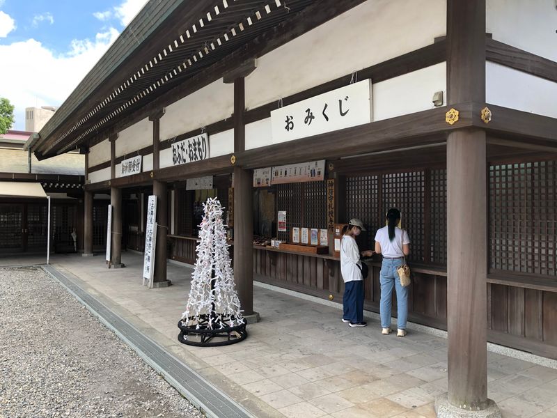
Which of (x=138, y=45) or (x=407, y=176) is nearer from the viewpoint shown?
(x=138, y=45)

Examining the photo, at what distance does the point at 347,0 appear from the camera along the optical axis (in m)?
4.58

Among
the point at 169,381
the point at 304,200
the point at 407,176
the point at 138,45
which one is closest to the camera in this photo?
the point at 169,381

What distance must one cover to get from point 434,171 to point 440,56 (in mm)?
3004

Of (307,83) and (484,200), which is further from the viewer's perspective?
(307,83)

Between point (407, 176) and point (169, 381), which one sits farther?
point (407, 176)

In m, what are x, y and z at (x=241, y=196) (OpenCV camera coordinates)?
(-0.59, -0.20, 6.58)

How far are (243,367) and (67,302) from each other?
5.78 m

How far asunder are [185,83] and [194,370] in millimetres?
5781

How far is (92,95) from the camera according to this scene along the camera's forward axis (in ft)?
25.8

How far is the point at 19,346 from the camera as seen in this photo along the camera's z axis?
5.91 m

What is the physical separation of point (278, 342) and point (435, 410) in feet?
8.29

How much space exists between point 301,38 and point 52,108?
35.8 metres

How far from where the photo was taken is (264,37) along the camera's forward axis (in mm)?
5992

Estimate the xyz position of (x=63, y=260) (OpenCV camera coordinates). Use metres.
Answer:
(-8.34, 2.01, 15.64)

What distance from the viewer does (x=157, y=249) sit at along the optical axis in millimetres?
9992

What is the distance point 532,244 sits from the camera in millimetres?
5152

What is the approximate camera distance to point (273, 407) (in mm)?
3768

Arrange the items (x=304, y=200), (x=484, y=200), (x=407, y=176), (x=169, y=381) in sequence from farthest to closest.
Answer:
(x=304, y=200) → (x=407, y=176) → (x=169, y=381) → (x=484, y=200)

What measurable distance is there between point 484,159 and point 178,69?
5480 mm

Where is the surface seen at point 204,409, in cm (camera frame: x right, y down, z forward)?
(-70, 188, 379)

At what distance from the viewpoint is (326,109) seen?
4.75 m

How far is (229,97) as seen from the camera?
7.03m
